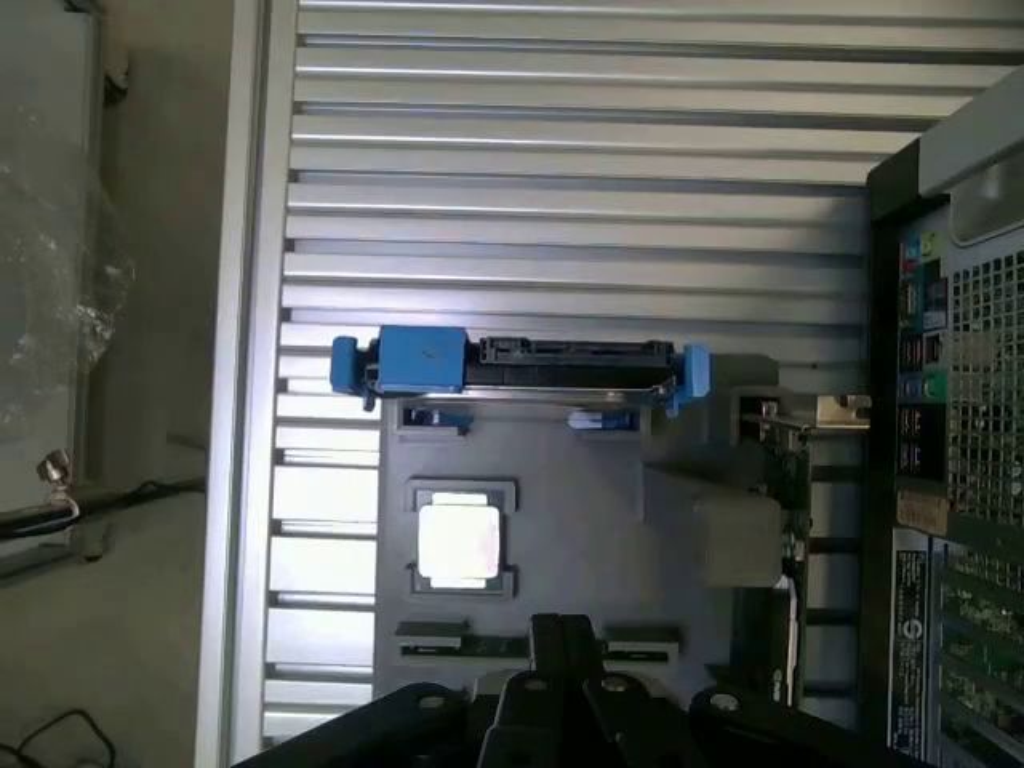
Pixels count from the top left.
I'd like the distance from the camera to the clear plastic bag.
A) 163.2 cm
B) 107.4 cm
B
